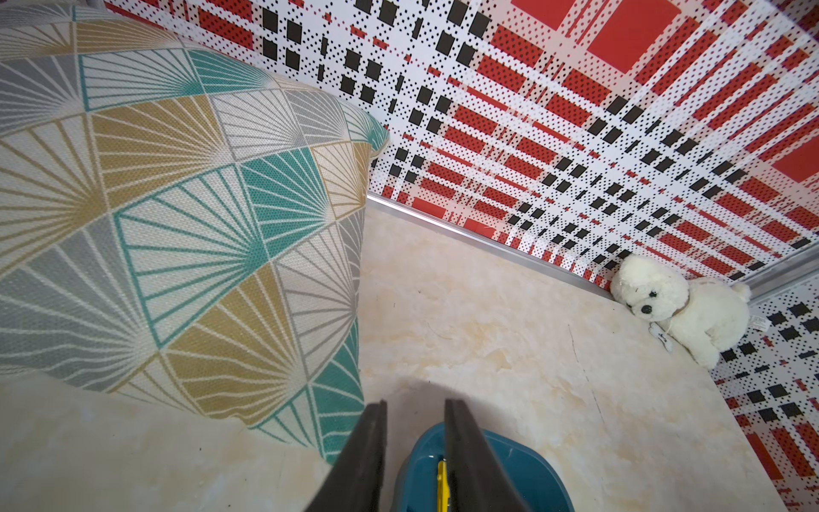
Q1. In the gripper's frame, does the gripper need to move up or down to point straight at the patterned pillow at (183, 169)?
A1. up

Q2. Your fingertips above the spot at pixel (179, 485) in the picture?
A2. yes

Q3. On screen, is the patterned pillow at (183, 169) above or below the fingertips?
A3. above

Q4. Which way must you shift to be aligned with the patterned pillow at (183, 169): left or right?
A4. left

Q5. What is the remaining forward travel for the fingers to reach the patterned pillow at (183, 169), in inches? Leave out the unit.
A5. 4.9

